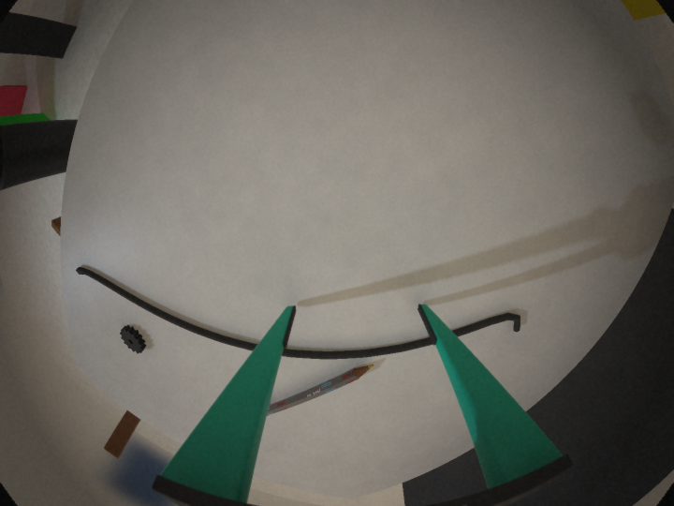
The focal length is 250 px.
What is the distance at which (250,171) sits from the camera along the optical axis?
0.13 metres

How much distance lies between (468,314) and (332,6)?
0.21 m

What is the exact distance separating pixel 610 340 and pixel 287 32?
1.915 feet

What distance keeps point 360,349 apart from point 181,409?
9.59 inches

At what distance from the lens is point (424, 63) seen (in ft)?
0.34

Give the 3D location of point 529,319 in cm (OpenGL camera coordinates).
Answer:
(15.8, -5.5, -16.1)

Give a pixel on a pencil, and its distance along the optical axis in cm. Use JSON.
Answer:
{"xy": [318, 390], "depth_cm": 17.8}

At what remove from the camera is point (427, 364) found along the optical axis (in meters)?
0.18

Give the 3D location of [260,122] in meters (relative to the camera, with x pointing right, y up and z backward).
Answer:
(-0.040, 0.069, -0.118)

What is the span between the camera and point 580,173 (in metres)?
0.12

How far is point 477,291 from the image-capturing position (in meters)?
0.15

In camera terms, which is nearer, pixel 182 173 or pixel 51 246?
pixel 182 173

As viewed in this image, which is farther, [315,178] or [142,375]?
[142,375]

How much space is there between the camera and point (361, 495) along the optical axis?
12.80 inches

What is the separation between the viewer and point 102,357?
0.672 feet

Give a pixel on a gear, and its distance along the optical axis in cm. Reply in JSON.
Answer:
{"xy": [133, 339], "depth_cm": 17.3}

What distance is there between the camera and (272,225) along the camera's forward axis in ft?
0.46

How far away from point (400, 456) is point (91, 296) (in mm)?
403
